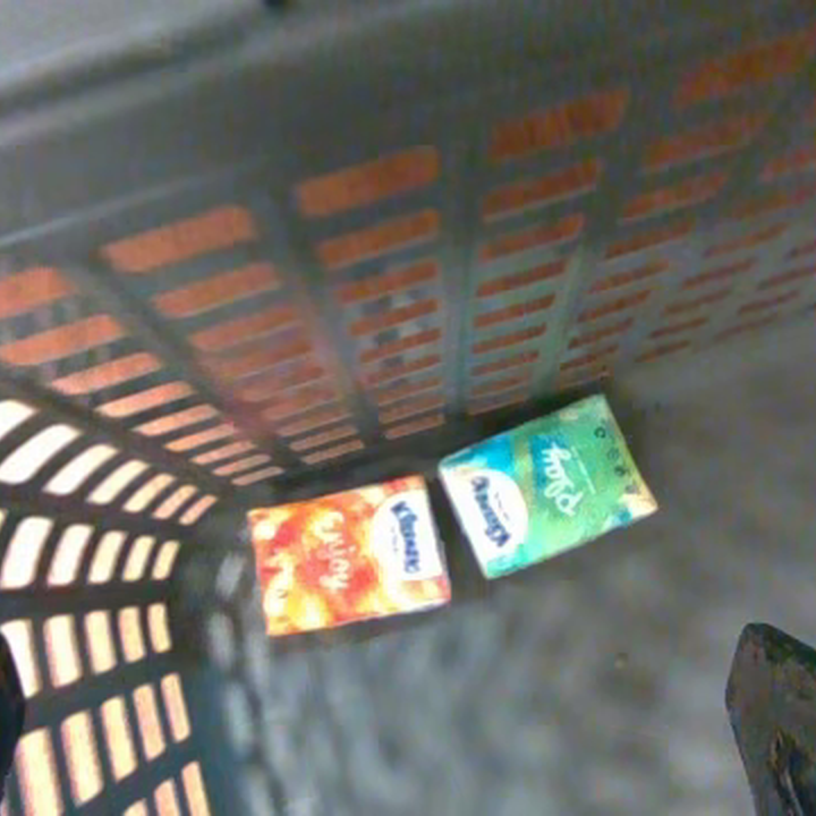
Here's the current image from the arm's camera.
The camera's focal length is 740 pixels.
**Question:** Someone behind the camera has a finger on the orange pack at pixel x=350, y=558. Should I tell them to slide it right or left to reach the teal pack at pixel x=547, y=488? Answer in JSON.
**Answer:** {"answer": "right"}

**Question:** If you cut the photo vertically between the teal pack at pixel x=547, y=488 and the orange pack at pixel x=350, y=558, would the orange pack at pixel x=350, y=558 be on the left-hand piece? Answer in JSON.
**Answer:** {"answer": "yes"}

